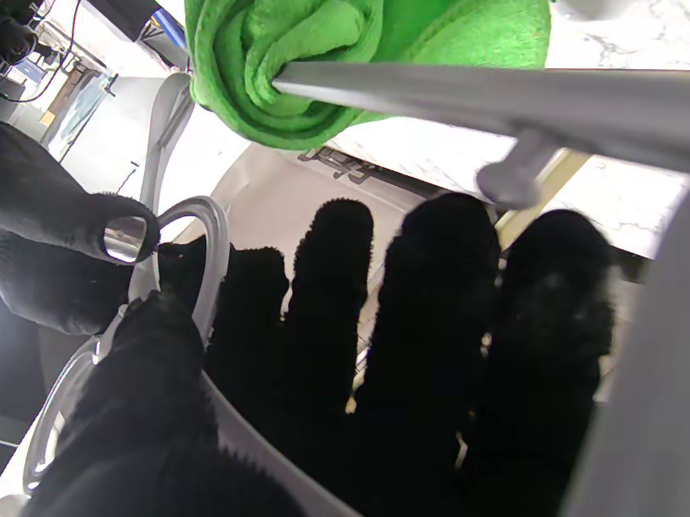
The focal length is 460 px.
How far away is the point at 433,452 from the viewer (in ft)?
0.322

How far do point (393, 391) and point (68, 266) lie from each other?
0.145 meters

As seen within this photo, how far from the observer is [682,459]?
68mm

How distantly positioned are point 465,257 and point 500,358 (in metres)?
0.022

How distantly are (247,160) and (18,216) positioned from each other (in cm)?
85.0

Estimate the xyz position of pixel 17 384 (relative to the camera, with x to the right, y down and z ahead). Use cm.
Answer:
(-218.2, 84.7, 273.5)

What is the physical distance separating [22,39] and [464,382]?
211 millimetres

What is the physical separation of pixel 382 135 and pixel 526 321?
57.4 cm

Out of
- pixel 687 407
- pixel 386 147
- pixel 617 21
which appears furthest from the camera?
pixel 386 147

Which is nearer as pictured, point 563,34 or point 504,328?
point 504,328

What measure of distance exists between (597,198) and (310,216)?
1.543 ft

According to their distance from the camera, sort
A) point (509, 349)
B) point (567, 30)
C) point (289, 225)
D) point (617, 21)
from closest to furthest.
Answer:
point (509, 349)
point (617, 21)
point (567, 30)
point (289, 225)

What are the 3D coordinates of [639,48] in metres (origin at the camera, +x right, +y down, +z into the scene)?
(0.149, -0.108, 0.265)

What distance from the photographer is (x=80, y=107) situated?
240.9cm

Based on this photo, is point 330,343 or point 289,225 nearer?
point 330,343

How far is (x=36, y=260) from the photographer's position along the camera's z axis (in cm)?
16.9

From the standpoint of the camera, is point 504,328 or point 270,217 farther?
point 270,217

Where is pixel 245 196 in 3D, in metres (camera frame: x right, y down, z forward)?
(-0.209, -0.129, 0.943)

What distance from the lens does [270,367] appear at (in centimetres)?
12.1

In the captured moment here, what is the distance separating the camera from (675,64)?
263mm

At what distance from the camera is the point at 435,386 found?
9.9 centimetres

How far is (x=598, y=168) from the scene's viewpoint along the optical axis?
401mm

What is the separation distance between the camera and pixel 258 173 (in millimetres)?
966
